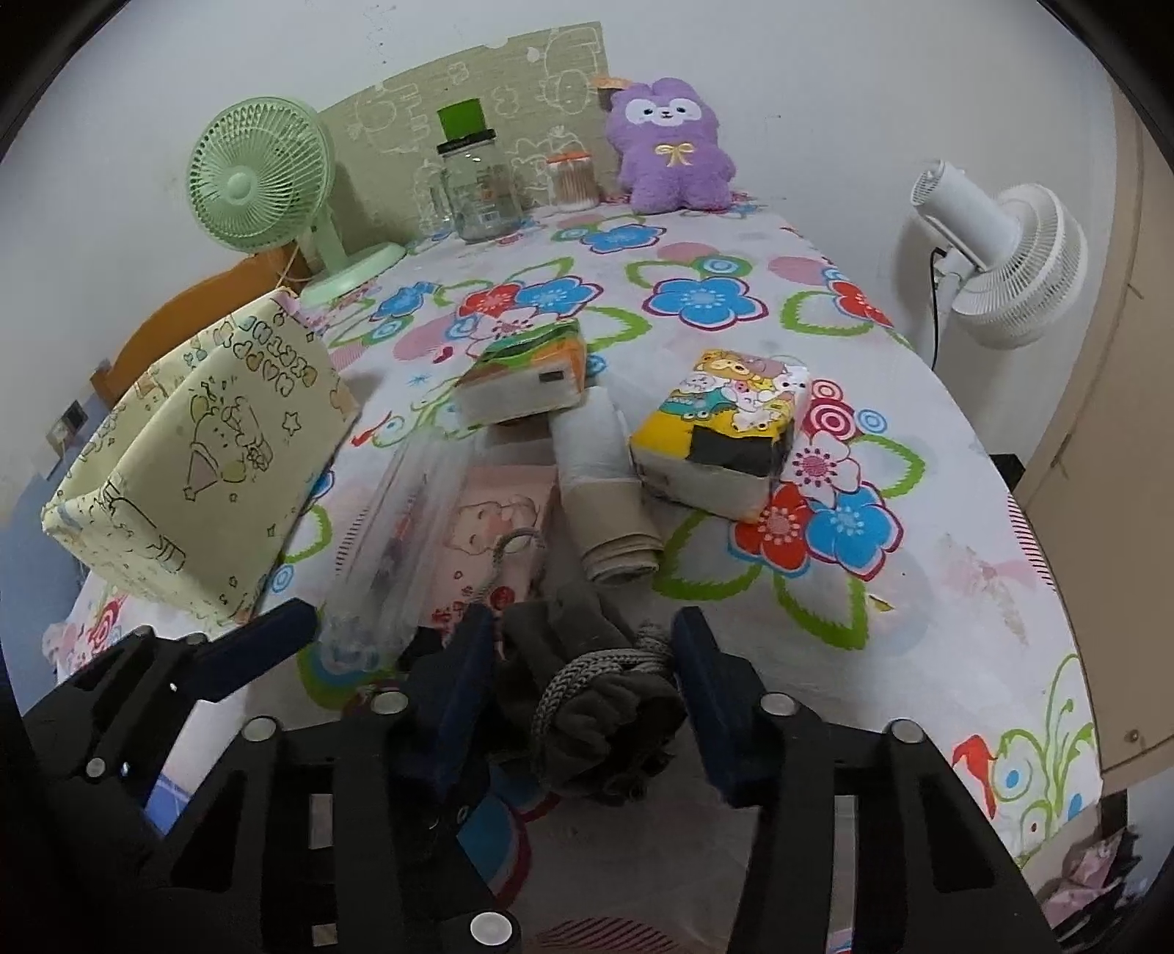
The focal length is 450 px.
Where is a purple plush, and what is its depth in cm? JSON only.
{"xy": [672, 147], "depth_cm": 38.1}
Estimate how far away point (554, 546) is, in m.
0.165
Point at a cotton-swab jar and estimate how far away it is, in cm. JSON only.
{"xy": [573, 180], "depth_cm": 46.0}
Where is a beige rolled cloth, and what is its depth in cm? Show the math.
Position in the image: (606, 499)
Edges: (561, 498), (635, 475)
Apparent span = sqrt((635 - 561)^2 + (498 - 475)^2) = 77 px
Actual span: about 2.8 cm
Distance from the camera = focal length * actual span / apparent span = 450 * 2.8 / 77 = 16.4 cm
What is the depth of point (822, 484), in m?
0.159
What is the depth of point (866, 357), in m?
0.204
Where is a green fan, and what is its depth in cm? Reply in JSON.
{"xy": [261, 187], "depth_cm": 31.8}
